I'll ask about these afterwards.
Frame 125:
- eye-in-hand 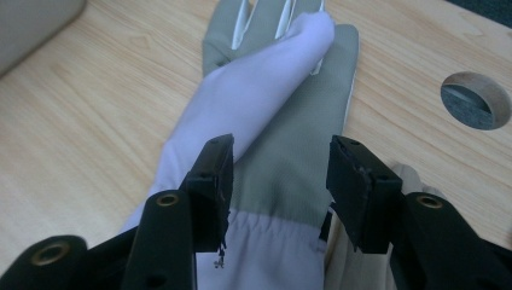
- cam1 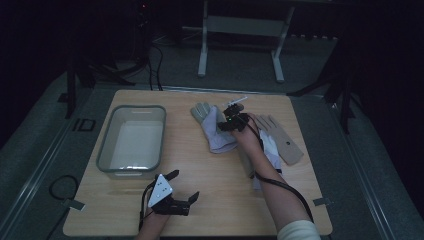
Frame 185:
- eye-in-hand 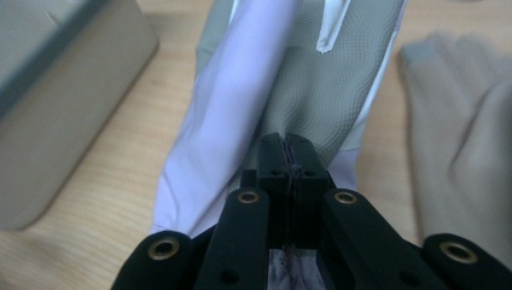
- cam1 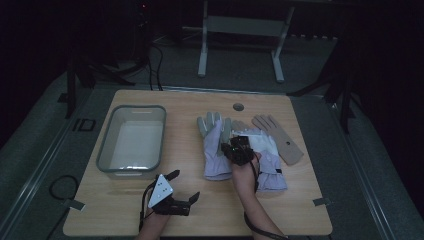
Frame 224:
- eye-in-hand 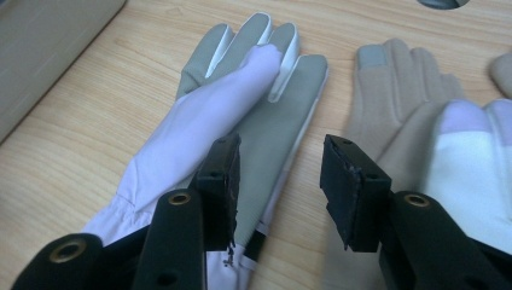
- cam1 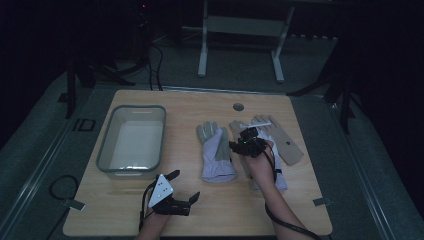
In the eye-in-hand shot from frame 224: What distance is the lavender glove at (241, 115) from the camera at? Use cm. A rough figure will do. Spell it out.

seventeen centimetres

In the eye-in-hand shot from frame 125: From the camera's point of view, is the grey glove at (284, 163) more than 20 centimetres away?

nope

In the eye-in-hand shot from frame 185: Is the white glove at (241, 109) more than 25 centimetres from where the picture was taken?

nope

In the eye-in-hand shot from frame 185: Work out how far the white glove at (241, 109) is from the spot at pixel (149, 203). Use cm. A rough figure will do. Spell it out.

fifteen centimetres

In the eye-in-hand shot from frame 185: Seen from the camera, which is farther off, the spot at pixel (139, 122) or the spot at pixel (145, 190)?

the spot at pixel (139, 122)

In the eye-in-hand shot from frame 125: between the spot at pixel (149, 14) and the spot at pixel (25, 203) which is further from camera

the spot at pixel (149, 14)

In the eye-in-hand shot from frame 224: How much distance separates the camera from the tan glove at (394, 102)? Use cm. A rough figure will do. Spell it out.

nineteen centimetres

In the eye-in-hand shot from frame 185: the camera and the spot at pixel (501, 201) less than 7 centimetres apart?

nope

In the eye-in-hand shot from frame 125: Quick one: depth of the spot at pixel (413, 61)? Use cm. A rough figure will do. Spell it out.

twenty-one centimetres

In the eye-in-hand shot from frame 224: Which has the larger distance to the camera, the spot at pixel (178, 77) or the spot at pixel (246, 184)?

the spot at pixel (178, 77)

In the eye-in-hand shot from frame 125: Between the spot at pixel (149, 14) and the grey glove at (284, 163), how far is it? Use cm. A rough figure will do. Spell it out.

eighteen centimetres

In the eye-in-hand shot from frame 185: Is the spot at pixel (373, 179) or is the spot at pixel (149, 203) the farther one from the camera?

the spot at pixel (149, 203)

